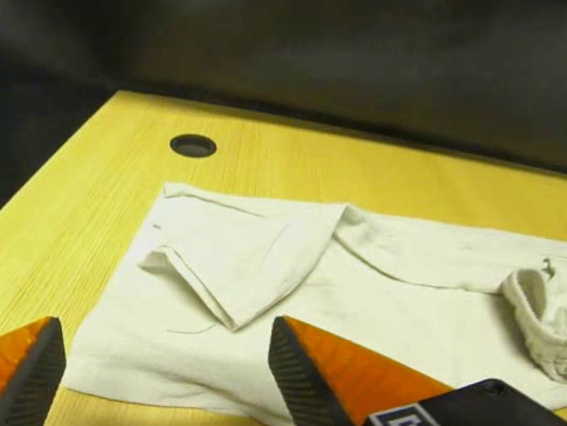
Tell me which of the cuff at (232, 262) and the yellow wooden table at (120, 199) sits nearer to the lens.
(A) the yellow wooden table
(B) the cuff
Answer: B
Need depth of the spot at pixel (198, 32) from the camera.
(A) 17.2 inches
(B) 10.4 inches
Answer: A
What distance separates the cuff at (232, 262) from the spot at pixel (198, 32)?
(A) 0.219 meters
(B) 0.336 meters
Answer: B
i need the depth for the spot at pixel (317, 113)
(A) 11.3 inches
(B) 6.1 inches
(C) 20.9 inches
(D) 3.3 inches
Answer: C
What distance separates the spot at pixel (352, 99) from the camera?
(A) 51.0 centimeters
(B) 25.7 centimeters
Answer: A
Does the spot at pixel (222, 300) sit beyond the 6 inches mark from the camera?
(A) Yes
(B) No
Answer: A
